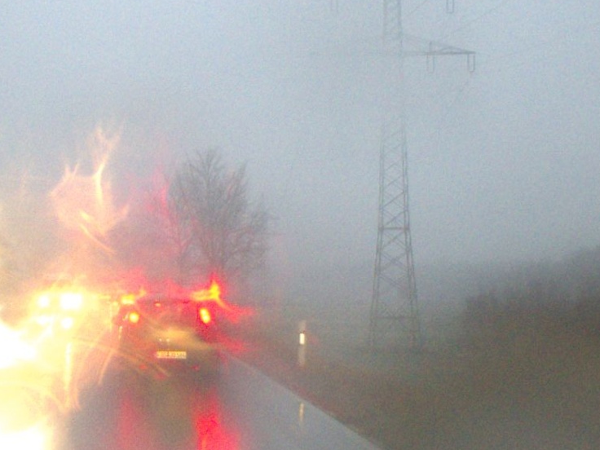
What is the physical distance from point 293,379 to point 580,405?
829cm

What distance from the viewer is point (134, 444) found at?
66.4 feet

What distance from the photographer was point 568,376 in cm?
1864

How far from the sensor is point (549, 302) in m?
20.6

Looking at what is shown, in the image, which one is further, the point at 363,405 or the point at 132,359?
the point at 132,359

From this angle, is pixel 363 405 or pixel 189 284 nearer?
pixel 363 405

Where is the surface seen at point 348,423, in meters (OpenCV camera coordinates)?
(0.57, 2.24, 15.57)

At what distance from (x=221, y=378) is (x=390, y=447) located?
695 centimetres

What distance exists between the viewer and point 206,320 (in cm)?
2049

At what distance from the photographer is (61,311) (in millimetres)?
76025

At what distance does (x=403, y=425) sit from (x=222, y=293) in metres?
6.18

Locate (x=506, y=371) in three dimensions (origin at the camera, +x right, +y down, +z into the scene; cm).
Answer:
(321, 219, 2086)

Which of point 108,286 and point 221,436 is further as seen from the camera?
point 108,286

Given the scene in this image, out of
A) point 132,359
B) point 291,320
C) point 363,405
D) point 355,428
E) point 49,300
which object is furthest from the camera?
point 49,300

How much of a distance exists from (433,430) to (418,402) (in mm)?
2573

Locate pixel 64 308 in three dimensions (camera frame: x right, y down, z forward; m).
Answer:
(-13.72, 4.67, 76.04)

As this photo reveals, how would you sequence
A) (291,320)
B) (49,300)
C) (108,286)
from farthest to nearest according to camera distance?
(49,300), (108,286), (291,320)

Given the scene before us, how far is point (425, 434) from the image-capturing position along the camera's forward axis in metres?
13.7

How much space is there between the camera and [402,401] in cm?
1688

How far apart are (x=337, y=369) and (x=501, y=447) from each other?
11684mm

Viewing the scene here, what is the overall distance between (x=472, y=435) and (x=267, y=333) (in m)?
11.0

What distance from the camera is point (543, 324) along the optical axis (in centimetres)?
2057

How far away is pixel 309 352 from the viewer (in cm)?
2486
